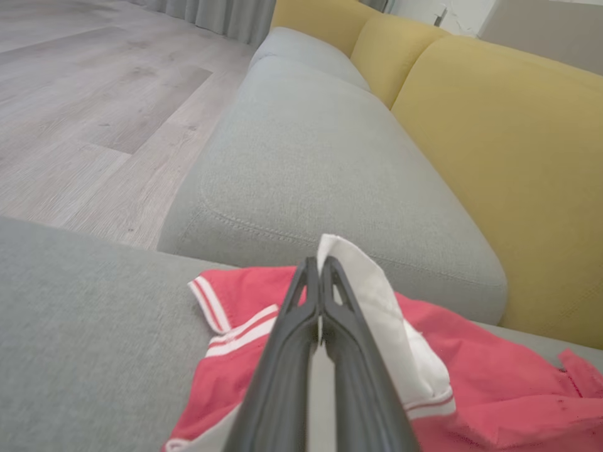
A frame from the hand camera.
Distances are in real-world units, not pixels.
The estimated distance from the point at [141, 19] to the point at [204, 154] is 273.2 centimeters.
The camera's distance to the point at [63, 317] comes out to 19.1 centimeters.
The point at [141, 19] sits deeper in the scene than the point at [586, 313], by 204.0 centimeters.
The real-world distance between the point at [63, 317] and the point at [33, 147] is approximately 96.1 centimeters.
